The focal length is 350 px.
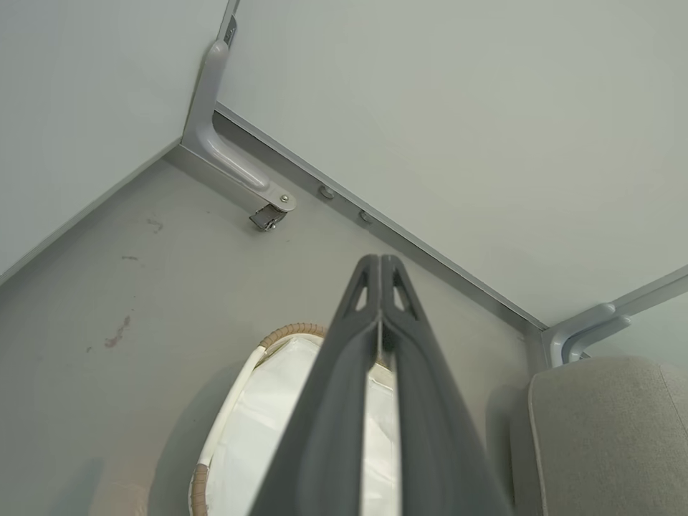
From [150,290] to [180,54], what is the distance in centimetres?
31.2

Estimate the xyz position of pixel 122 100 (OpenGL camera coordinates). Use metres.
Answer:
(-0.228, 0.163, -0.363)

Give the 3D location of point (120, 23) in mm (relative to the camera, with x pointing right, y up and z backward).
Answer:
(-187, 196, -288)

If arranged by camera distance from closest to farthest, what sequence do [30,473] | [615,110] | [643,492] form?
1. [30,473]
2. [643,492]
3. [615,110]

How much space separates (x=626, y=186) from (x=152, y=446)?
80.9 centimetres

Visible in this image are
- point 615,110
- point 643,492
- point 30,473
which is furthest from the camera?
point 615,110

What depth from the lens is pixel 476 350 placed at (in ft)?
2.59

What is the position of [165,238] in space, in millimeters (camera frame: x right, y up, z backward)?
(-275, 31, -557)

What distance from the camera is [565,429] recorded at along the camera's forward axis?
20.93 inches

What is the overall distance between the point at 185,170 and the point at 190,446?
450 millimetres

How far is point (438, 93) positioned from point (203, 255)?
0.46 m

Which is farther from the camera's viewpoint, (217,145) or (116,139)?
(217,145)

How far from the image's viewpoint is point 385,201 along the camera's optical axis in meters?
0.72

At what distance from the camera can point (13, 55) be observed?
0.22 meters

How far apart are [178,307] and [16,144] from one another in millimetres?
289

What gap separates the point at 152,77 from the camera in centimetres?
38.4

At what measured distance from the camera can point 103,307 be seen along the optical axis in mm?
466

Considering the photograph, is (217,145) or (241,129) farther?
(241,129)

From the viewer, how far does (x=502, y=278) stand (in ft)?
2.57

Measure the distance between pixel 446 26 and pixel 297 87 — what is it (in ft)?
0.85

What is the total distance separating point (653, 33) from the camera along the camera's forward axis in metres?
0.41

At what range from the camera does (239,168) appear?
586mm

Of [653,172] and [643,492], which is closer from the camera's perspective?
[643,492]
